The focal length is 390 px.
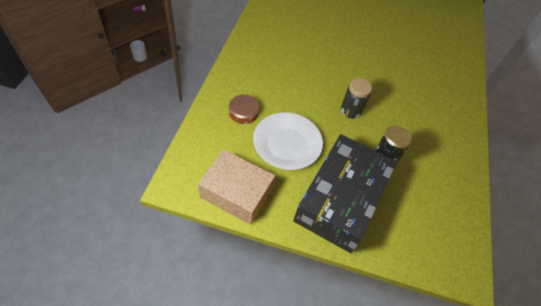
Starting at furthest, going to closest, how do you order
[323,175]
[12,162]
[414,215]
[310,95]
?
[12,162], [310,95], [414,215], [323,175]

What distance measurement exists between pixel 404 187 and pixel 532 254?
55.47 inches

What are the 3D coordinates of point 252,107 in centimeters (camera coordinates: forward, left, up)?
(107.4, 4.9, 12.5)

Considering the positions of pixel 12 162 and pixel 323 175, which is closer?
pixel 323 175

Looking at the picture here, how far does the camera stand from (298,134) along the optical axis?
3.528 feet

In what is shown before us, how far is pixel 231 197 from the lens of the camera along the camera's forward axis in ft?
2.884

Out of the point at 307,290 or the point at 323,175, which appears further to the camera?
the point at 307,290

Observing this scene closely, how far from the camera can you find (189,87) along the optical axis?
2372 mm

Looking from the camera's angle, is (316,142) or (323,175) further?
(316,142)

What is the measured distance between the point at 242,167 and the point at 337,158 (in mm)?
228

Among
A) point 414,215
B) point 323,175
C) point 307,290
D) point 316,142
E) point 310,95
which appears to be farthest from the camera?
point 307,290

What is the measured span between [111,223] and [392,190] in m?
1.386

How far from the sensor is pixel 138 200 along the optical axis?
6.356ft

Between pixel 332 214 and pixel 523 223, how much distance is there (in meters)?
1.702

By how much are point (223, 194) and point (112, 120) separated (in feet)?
5.065

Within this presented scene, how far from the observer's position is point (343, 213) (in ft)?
2.822

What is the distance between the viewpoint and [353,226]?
0.846m

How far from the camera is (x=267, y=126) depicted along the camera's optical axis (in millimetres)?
1070

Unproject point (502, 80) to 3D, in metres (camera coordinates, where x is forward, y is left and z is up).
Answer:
(2.088, -1.233, 0.387)

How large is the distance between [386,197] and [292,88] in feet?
1.381

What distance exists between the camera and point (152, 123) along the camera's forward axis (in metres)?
2.202

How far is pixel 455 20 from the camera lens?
1.430 meters

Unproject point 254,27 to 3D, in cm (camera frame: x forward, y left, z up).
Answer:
(131.1, 5.3, 41.9)
